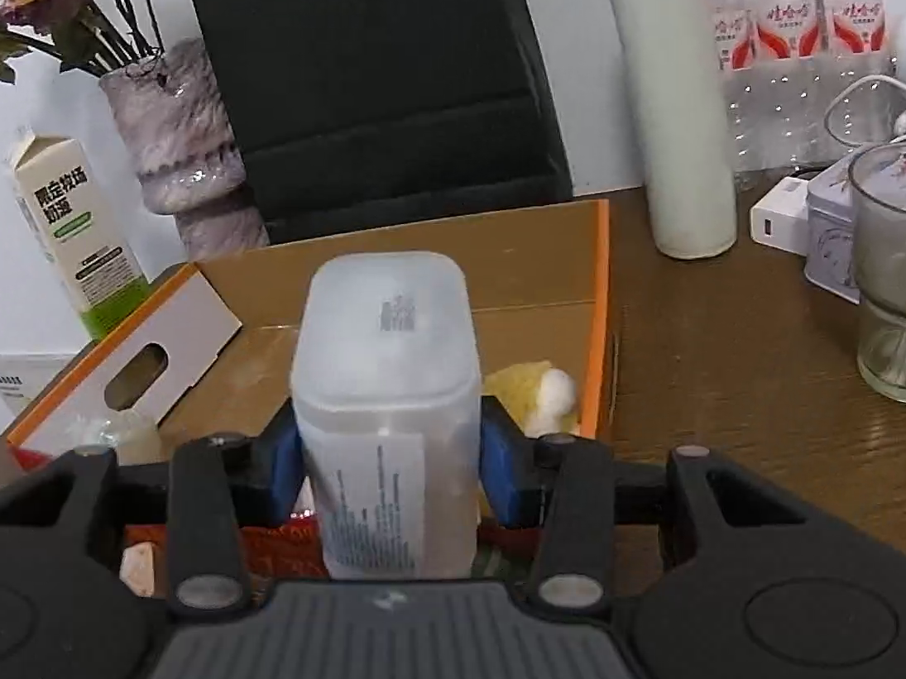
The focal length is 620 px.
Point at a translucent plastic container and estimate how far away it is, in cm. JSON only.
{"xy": [383, 376], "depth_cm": 10.4}
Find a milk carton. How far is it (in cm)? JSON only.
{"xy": [61, 201], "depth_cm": 50.1}
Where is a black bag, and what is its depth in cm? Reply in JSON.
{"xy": [374, 51], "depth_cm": 43.1}
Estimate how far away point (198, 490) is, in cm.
7.8
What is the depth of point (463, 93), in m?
0.422
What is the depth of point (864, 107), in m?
0.370
